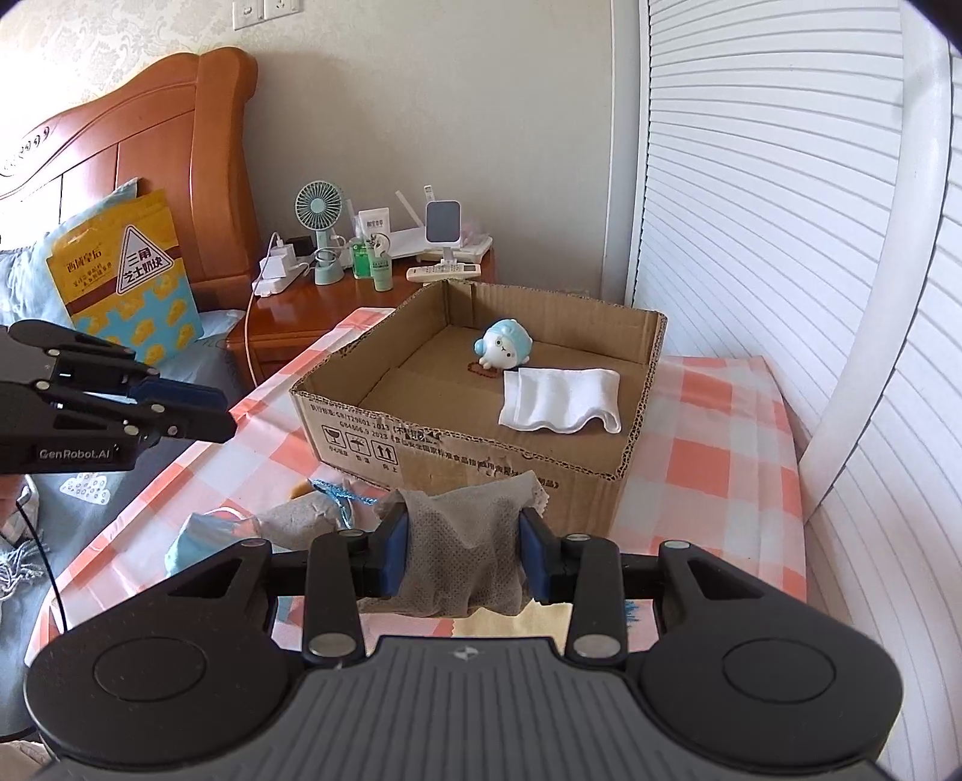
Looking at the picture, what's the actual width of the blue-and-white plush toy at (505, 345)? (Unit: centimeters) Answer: I'd say 5 cm.
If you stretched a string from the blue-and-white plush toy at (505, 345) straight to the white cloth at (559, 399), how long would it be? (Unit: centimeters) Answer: They're about 7 cm apart.
